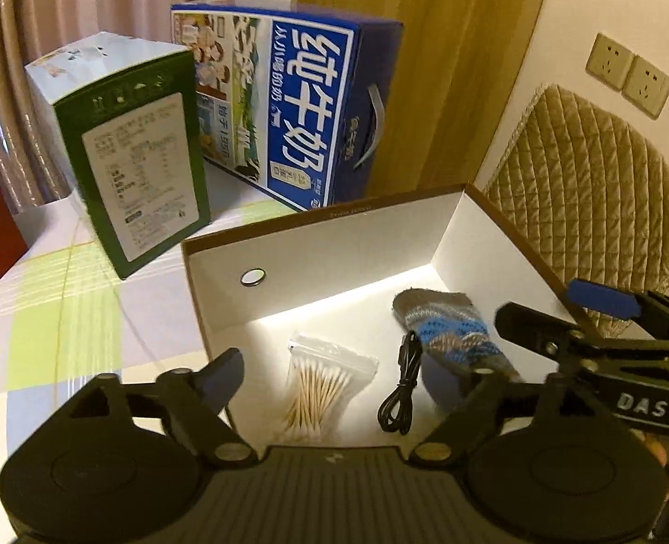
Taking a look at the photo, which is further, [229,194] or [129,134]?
[229,194]

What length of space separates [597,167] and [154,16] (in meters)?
1.260

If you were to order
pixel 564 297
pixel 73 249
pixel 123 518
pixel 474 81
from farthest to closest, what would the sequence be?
pixel 474 81 → pixel 73 249 → pixel 564 297 → pixel 123 518

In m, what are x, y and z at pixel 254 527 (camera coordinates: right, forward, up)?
(-0.012, 0.041, -0.039)

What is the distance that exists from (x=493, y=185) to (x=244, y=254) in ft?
1.929

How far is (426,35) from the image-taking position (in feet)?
1.376

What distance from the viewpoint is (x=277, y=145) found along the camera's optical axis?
1.137 ft

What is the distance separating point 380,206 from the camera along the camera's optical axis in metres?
0.254

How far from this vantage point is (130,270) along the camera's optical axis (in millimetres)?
306

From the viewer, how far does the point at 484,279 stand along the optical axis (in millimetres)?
298

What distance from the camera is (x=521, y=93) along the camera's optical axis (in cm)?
57.4

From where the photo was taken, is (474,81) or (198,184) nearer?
(198,184)

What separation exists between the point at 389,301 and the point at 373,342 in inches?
1.91

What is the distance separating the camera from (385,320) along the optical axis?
0.317m

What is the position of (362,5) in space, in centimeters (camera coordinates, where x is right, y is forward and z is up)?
(3.7, 34.9, 35.0)

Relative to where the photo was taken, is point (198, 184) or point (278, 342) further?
point (198, 184)

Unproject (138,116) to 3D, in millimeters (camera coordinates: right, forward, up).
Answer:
(-155, 219, 122)

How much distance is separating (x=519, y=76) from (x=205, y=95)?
61.4 centimetres

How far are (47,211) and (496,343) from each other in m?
0.577

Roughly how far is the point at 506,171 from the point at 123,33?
3.829 ft

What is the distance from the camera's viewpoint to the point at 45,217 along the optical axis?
340 millimetres

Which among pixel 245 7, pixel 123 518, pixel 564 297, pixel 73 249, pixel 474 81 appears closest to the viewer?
pixel 123 518

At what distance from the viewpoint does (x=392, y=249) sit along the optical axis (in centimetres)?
30.8
